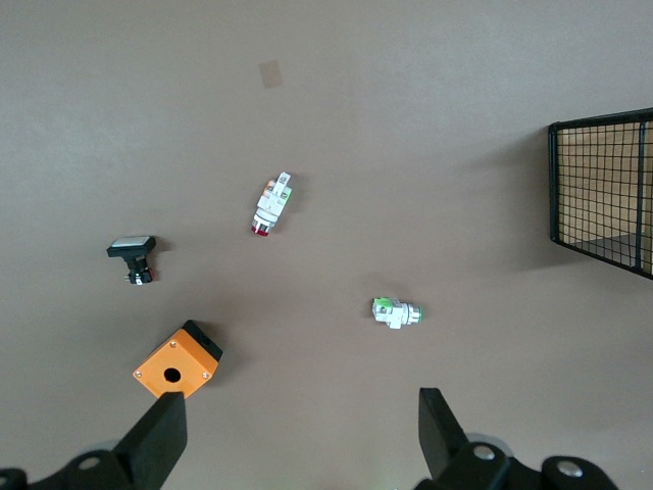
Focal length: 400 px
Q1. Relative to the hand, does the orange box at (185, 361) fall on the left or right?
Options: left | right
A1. left

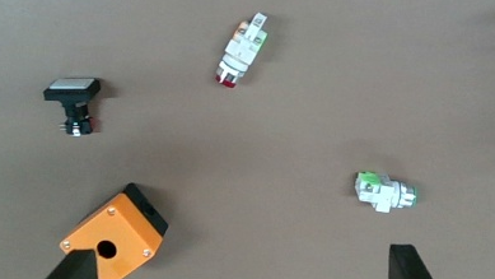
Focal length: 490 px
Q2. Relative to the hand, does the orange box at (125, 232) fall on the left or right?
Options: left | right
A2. left

